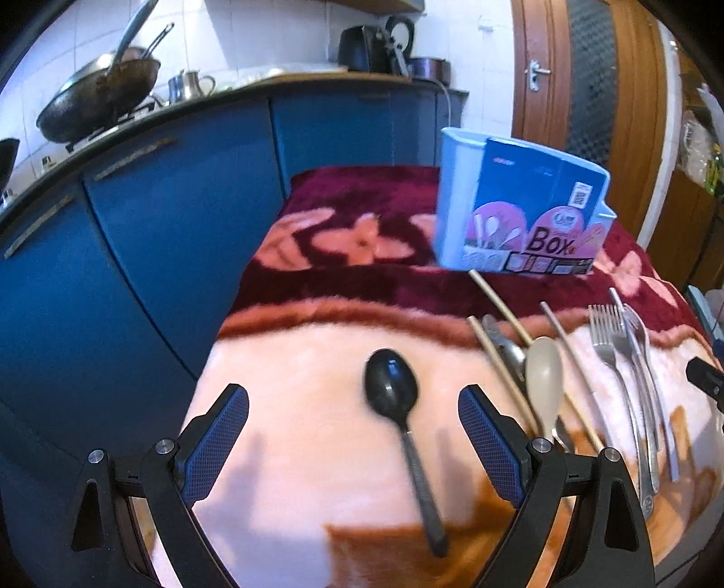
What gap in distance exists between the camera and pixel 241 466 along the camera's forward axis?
0.125 metres

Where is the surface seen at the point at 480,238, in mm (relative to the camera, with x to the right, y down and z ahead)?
(102, -59, 208)

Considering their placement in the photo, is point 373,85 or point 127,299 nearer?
point 127,299

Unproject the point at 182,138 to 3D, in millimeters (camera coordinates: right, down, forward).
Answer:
(-284, -281, 327)

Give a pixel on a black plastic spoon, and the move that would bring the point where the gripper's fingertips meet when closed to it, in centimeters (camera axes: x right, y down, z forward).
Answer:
[398,420], offset (2.2, 2.3, 0.5)

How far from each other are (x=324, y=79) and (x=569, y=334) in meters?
0.654

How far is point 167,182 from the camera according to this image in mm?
348

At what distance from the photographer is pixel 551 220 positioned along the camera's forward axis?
180mm

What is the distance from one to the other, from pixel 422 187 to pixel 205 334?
513 mm

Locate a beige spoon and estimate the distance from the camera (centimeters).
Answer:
(545,375), 13.7 centimeters

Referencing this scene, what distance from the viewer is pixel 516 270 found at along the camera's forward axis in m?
0.224

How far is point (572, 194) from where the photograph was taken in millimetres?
160

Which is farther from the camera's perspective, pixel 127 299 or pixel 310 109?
pixel 310 109

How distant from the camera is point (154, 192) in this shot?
1.098ft

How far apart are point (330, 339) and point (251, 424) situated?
7.6 centimetres

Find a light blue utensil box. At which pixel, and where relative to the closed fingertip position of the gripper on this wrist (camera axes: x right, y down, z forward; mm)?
(516, 208), offset (125, -113, 50)

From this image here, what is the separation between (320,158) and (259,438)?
2.097 feet

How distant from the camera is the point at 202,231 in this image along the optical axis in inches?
17.59

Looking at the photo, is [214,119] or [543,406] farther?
[214,119]

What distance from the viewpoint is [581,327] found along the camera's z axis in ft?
0.561
